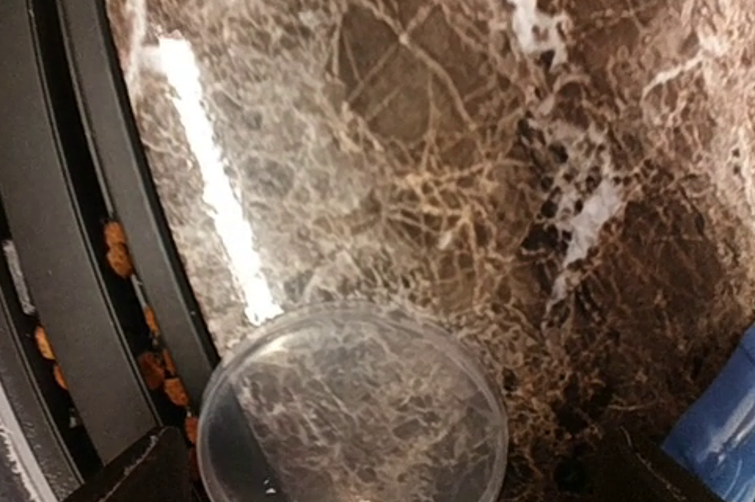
How far is the lid seen at [353, 424] from the end effector fingertips? Use a full sentence.
The lid seen at [353, 424] is located 1.4 centimetres from the end effector's fingertips.
